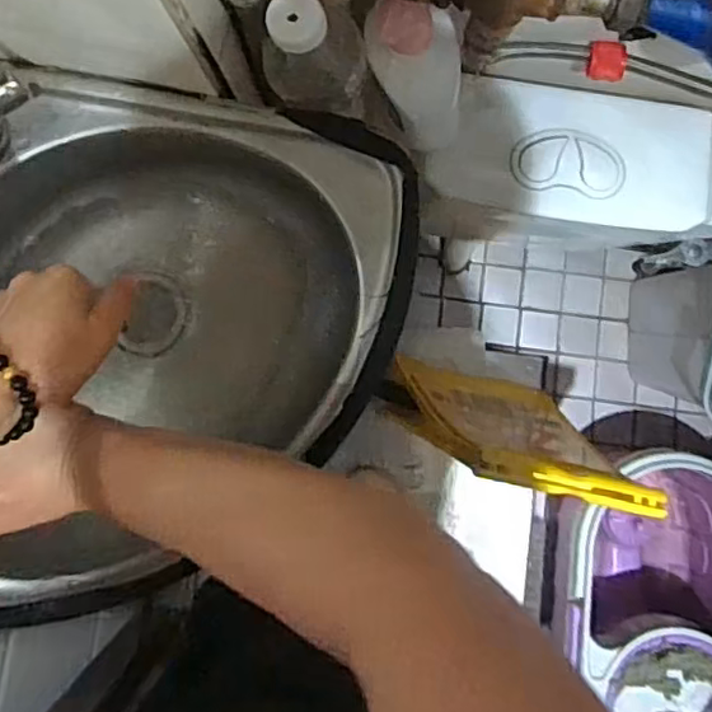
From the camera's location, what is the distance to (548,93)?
1.995 feet

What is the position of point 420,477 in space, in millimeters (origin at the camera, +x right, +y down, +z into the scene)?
(116, 197, 1375)

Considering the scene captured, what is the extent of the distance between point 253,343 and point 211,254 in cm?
7.8

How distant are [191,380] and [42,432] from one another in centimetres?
19.4

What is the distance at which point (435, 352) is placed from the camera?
4.486 feet

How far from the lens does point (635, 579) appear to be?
53.09 inches

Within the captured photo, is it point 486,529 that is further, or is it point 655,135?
point 486,529

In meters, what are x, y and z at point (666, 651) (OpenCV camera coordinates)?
(0.426, 0.385, 1.103)

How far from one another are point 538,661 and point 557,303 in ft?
3.79

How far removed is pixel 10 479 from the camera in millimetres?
409

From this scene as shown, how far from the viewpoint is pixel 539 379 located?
54.67 inches

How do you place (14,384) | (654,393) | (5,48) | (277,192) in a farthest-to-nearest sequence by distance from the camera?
1. (654,393)
2. (277,192)
3. (5,48)
4. (14,384)

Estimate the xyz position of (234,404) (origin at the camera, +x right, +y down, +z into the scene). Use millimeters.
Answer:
(-93, 31, 594)

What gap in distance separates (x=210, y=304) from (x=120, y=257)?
81mm

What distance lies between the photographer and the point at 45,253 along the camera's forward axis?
577 mm

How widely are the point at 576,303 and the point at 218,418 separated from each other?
3.127 ft

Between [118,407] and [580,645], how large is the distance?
2.643 ft

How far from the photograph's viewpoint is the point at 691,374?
1.08 meters

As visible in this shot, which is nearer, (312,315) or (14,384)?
(14,384)

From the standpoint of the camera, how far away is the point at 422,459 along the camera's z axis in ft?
4.53

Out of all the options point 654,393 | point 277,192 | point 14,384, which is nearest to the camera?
point 14,384

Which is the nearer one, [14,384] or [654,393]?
[14,384]

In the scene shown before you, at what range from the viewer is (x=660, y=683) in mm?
1113
